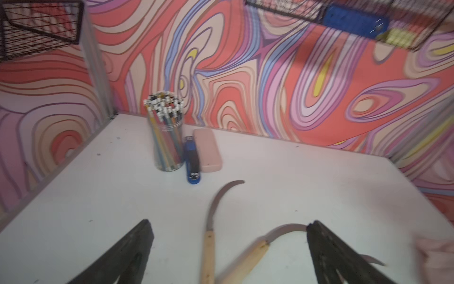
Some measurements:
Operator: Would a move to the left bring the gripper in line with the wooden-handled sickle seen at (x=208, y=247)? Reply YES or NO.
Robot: YES
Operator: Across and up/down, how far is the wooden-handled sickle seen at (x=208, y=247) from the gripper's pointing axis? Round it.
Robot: left by 4 centimeters, then down by 23 centimeters
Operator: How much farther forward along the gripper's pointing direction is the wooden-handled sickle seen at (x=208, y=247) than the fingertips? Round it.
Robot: approx. 12 centimeters
